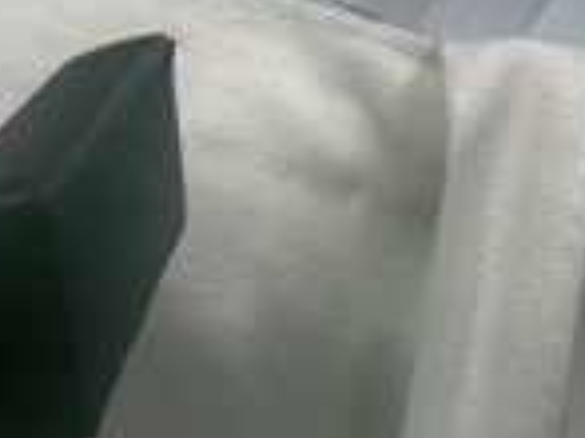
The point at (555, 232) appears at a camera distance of 9.3 cm.
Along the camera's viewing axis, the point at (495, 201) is 9.5 cm out.
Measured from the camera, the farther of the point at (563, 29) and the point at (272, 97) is the point at (563, 29).
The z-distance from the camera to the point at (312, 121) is 12.6 cm.
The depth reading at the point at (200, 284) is 12.9 cm.
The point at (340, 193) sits 13.0 cm from the camera.
